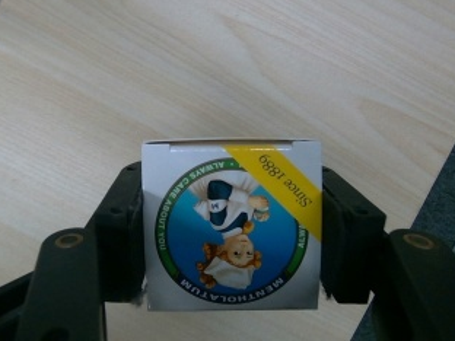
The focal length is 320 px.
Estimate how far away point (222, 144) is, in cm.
8.1
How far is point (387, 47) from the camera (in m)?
0.171
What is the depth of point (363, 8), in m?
0.170
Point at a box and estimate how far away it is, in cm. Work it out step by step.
Location: (231, 191)
Edges: (231, 140), (231, 308)
Apparent size = 308 - 140 = 168 px
Actual size ~ 4.3 cm
Distance = focal length * actual size / apparent size = 320 * 4.3 / 168 = 8.2 cm
